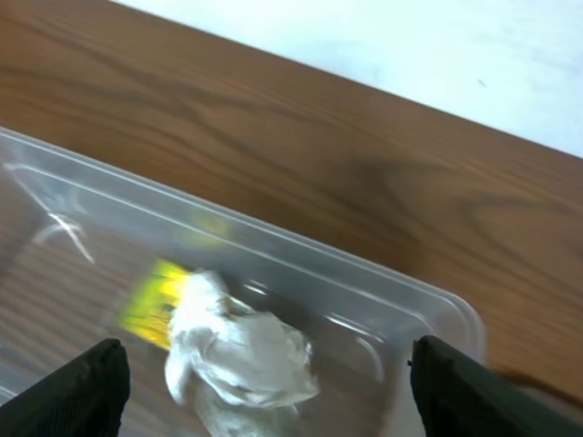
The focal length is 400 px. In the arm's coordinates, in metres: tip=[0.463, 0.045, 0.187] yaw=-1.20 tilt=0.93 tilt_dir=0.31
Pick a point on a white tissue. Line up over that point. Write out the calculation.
White tissue: pixel (245, 352)
Where the gripper would land: (242, 395)
Error right in the picture: about 0.001 m
Error up in the picture: about 0.024 m
Picture right, in the arm's axes = (cos(yaw), sin(yaw)) = (cos(-1.20), sin(-1.20)) = (0.362, -0.932)
Picture up, in the arm's axes = (-sin(yaw), cos(yaw)) = (0.932, 0.362)
Move = error right * picture right + error up * picture up = 0.001 * (0.362, -0.932) + 0.024 * (0.932, 0.362) = (0.023, 0.008) m
Target = tip + move = (0.463, 0.045) + (0.023, 0.008) = (0.486, 0.053) m
Distance to move = sqrt(0.023^2 + 0.008^2) = 0.024 m
Lined up already (within 0.02 m)? 0.024 >= 0.02, so no
